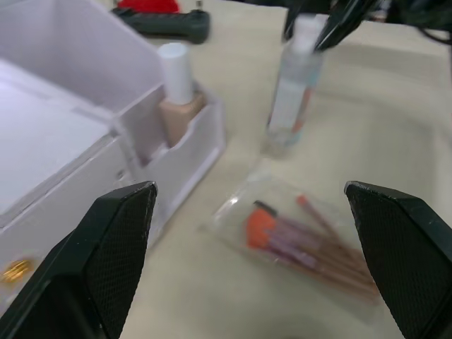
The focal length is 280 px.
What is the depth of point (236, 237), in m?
0.233
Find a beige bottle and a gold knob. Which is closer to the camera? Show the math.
Beige bottle: pixel (182, 102), depth ≈ 24.2 cm
Gold knob: pixel (18, 270), depth ≈ 12.7 cm
Comparison: 12.7 < 24.2
Answer: gold knob
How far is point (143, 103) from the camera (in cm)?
21.8
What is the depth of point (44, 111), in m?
0.159
